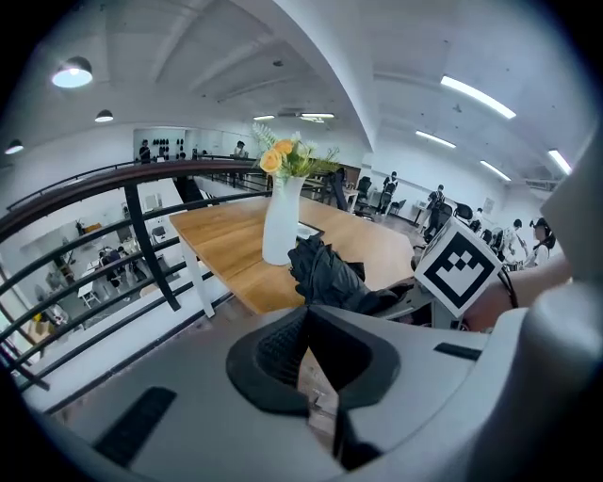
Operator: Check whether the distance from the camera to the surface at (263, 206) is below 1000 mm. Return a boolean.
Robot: true
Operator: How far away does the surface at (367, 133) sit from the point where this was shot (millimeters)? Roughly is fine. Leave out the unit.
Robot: 3119
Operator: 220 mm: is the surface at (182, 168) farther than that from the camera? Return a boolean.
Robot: true
